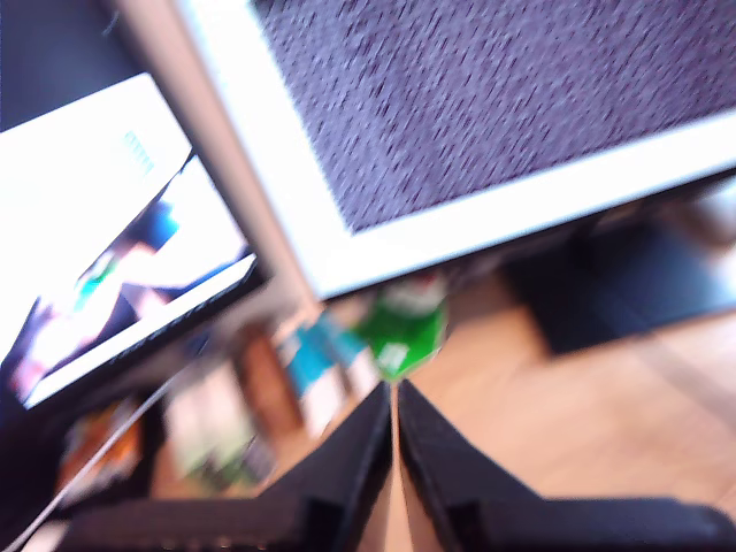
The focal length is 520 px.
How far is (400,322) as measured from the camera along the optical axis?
58.6cm

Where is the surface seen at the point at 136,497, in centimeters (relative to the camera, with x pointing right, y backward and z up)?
(-24.0, -51.2, -20.7)

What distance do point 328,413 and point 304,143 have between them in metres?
0.264

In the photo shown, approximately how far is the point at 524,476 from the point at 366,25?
14.43 inches

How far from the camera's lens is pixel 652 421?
41.9 centimetres

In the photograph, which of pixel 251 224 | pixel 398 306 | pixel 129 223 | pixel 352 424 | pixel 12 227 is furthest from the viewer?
pixel 398 306

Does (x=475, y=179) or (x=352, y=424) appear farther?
(x=475, y=179)

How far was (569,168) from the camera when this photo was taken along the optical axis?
0.435 meters

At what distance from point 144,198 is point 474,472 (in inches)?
17.05

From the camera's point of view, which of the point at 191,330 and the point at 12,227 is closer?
the point at 12,227

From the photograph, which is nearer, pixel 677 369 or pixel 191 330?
pixel 677 369

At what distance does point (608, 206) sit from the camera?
0.452 m

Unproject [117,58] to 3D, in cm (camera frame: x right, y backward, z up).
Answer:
(-19.9, -39.6, 17.3)

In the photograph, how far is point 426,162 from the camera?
42.6 cm

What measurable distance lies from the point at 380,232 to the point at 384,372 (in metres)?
0.168

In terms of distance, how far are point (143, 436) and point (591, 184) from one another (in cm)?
52.9

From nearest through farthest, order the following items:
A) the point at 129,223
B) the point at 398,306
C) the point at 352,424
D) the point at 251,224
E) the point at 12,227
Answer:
the point at 352,424, the point at 12,227, the point at 129,223, the point at 251,224, the point at 398,306

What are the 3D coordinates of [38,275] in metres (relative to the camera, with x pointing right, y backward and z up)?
(-0.276, -0.422, 0.009)

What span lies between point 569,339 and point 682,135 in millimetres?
205

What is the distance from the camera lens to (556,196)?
44.5 centimetres

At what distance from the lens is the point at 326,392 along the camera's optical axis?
51.4cm

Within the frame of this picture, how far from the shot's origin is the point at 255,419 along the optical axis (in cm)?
49.7

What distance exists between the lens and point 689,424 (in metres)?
0.407
